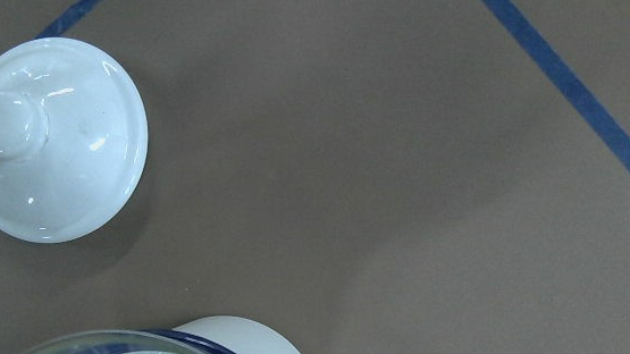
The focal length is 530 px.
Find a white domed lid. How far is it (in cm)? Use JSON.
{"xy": [52, 137], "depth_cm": 24.9}
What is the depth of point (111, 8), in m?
0.281
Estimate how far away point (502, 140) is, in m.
0.244
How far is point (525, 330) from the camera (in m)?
0.239
